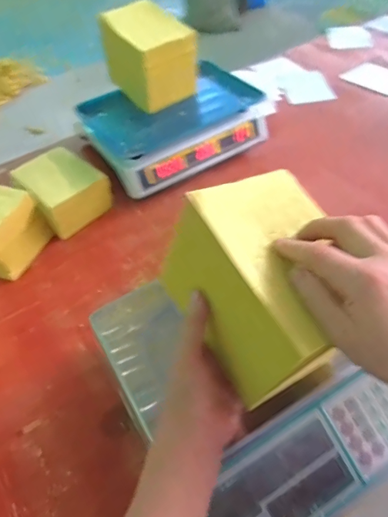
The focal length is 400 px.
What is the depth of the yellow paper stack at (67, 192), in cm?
76.4
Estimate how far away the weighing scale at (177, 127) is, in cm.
81.7
